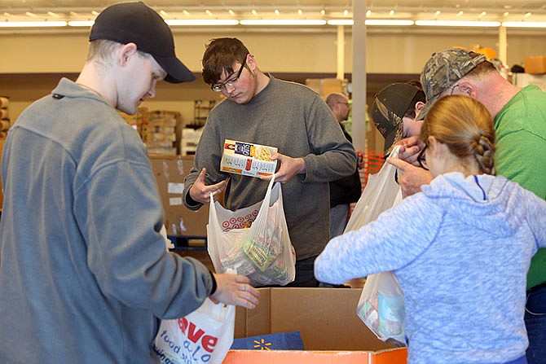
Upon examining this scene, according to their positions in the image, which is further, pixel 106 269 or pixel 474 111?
pixel 474 111

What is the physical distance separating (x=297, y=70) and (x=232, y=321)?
963cm

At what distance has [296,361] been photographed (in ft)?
6.17

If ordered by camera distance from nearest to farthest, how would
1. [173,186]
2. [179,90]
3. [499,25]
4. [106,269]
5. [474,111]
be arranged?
[106,269], [474,111], [173,186], [499,25], [179,90]

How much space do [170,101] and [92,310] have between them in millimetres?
12063

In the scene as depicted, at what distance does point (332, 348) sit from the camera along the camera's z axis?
237 cm

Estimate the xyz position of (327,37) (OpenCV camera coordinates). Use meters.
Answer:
(0.91, -2.42, 11.01)

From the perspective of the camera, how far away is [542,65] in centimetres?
789

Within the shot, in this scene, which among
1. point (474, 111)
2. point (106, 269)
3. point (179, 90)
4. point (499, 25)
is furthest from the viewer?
point (179, 90)

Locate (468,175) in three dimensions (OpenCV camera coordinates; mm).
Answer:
(460, -15, 1539)

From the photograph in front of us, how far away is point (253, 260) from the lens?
7.50 feet

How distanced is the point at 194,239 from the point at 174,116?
4743 mm

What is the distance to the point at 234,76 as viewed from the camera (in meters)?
2.45

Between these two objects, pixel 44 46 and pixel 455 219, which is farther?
pixel 44 46

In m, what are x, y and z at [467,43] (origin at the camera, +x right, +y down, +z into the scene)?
(3.28, -2.34, 11.05)

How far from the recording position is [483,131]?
153 centimetres

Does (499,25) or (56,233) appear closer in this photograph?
(56,233)

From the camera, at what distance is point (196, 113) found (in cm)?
1300

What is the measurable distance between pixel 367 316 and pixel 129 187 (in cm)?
83

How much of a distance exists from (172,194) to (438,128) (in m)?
5.98

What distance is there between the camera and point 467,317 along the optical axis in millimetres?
1451

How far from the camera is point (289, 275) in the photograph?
2418 mm

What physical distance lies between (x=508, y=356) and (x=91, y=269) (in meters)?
0.93
